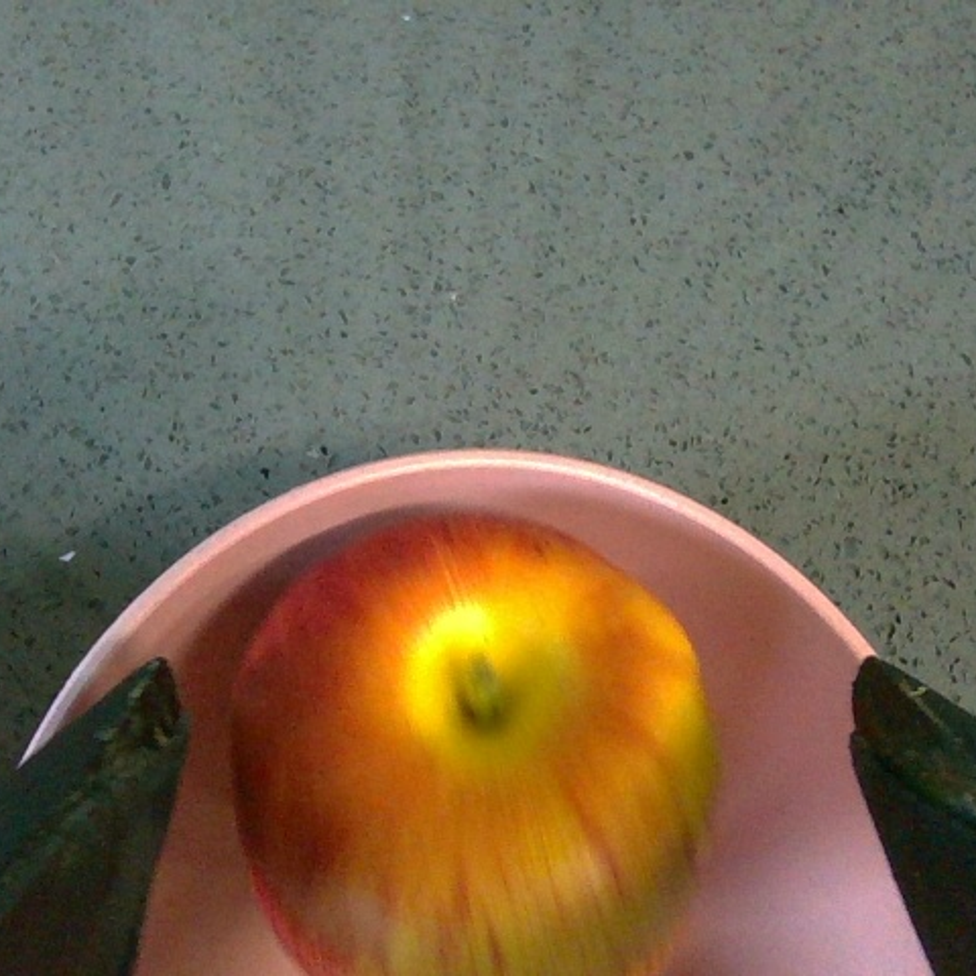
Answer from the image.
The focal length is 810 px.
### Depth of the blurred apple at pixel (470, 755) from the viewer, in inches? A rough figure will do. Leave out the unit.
4

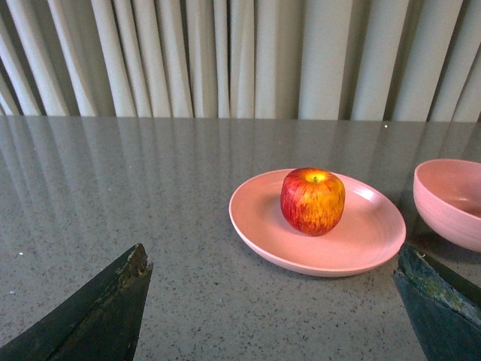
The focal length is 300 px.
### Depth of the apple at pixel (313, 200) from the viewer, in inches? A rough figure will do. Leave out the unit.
12

